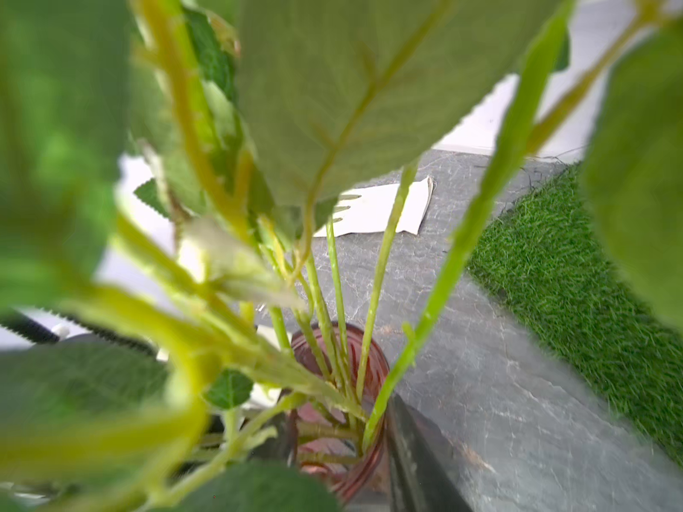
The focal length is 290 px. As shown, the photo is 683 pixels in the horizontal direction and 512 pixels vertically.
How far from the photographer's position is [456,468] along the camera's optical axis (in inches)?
11.59

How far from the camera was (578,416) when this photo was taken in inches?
10.90

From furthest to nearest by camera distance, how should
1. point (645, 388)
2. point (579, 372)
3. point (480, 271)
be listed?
point (480, 271) → point (579, 372) → point (645, 388)

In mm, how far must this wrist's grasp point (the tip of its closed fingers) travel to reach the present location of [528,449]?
283

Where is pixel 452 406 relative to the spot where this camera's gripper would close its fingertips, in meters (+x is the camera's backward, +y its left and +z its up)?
(-0.230, -0.125, -0.108)

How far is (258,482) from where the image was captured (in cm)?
5.9

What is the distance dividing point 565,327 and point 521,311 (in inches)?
1.65

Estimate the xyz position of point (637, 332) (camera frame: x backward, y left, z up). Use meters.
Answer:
(-0.283, -0.284, -0.068)

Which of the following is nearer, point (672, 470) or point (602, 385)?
point (672, 470)

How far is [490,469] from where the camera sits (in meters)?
0.28

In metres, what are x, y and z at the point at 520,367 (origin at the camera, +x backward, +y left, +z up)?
(-0.319, -0.194, -0.113)

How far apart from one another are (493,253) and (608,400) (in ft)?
0.61

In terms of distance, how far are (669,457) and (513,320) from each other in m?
0.15

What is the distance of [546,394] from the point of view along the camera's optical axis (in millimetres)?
296

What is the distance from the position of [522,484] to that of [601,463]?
0.217 feet

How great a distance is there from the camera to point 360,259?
0.52 metres

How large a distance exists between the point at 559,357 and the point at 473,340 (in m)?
0.08

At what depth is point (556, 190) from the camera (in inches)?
15.86

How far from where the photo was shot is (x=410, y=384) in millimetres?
360

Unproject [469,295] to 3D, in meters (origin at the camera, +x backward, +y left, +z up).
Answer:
(-0.392, -0.172, -0.049)

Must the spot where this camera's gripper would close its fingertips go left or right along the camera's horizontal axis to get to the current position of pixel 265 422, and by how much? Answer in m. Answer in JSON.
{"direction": "left", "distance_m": 0.025}

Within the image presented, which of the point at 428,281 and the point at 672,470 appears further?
the point at 428,281

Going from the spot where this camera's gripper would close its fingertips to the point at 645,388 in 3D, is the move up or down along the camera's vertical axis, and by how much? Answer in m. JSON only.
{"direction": "down", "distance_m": 0.060}

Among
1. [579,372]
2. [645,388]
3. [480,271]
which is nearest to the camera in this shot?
[645,388]

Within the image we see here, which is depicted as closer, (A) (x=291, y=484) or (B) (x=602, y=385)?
(A) (x=291, y=484)

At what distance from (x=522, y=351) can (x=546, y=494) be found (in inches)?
4.68

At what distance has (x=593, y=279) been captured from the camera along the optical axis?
0.32 metres
